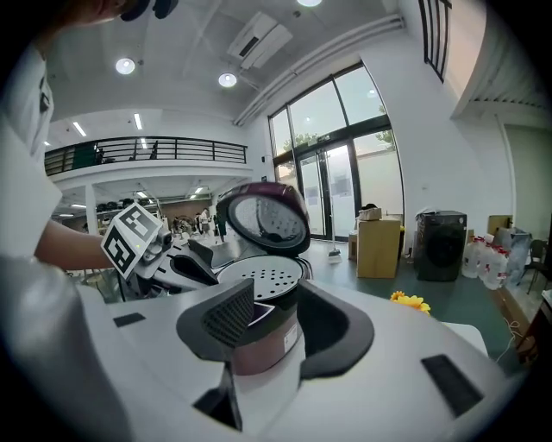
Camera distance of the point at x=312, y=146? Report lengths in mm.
3217 millimetres.
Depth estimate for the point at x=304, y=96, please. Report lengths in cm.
308.9 centimetres.
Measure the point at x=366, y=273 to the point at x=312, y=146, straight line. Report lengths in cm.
318.2 centimetres.
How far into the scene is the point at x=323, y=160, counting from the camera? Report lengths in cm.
310.9 centimetres.
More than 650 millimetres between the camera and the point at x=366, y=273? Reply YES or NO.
YES.
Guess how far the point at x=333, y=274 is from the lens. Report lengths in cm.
185.3 centimetres.
